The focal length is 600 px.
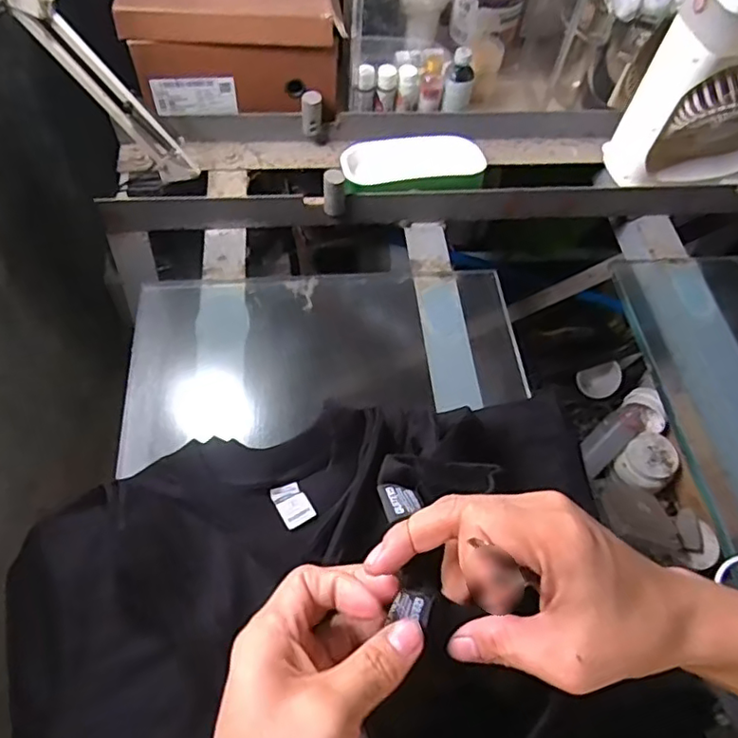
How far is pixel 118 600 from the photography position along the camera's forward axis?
44.9 centimetres

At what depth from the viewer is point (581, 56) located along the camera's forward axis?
2.769ft

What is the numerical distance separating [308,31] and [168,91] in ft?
0.63

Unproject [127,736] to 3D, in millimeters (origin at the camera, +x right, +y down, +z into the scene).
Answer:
(-163, 248, 402)

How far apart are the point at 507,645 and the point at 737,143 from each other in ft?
2.60

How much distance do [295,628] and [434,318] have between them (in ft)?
1.50

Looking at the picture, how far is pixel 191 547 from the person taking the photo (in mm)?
475

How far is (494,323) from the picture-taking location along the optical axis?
676mm

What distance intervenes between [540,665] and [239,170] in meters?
0.71

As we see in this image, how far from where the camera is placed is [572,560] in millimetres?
255

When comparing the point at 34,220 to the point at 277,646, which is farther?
the point at 34,220

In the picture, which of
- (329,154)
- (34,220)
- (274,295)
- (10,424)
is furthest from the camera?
(34,220)

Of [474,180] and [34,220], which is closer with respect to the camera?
[474,180]

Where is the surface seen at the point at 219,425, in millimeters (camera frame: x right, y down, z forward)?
(-147, 56, 589)

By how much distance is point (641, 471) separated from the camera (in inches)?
50.32

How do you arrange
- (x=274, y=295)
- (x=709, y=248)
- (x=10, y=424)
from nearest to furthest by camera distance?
(x=274, y=295) → (x=10, y=424) → (x=709, y=248)

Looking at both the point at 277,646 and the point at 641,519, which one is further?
the point at 641,519

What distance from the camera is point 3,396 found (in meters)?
1.10

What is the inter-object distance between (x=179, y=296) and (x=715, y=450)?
614mm

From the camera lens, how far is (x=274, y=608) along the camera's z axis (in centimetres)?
27.4

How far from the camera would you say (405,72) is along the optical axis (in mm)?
779

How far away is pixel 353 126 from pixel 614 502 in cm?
86.9

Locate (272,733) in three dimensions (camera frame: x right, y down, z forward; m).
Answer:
(-0.038, 0.144, 0.236)
